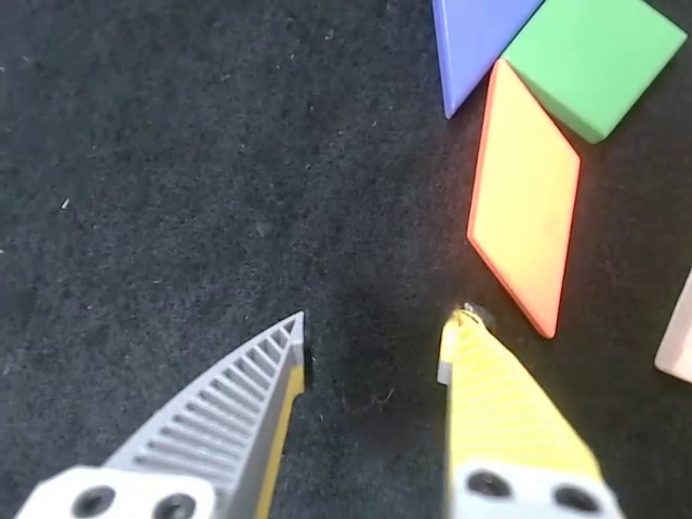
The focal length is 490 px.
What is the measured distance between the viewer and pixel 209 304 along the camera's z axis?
0.461ft

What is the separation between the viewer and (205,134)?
0.141 m

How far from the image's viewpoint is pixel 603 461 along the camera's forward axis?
13.3 centimetres

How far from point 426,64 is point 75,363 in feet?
0.432

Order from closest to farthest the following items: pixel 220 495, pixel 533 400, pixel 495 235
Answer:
pixel 220 495 → pixel 533 400 → pixel 495 235

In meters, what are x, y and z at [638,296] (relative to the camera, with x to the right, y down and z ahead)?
(0.082, 0.012, 0.133)

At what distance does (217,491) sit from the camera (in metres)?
0.073

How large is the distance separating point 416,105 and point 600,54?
4.9 cm

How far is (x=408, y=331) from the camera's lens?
0.449 ft

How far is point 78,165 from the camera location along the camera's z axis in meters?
0.143

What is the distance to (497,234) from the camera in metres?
0.128

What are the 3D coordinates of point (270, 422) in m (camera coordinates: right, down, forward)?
(-0.012, 0.033, 0.095)

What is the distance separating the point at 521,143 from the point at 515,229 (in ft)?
0.074

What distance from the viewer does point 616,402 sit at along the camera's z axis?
0.437ft

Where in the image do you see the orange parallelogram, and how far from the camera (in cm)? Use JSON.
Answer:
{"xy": [524, 211], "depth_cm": 12.8}

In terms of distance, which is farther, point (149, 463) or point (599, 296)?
point (599, 296)

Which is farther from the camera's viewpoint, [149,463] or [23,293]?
[23,293]

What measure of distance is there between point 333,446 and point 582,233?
9.0 centimetres
